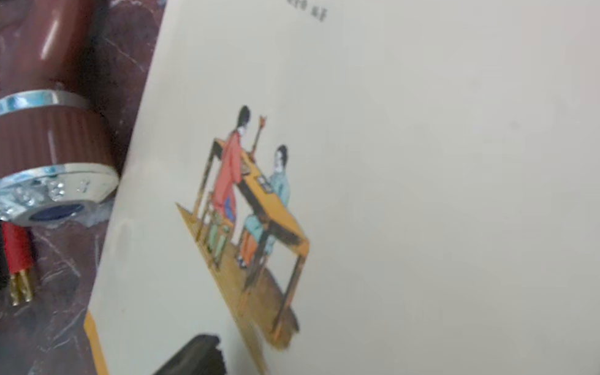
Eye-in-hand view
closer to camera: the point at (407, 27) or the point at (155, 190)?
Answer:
the point at (407, 27)
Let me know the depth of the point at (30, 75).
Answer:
17.1 cm
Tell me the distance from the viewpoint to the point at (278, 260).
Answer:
12.0 cm
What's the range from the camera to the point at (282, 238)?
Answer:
11.8 cm
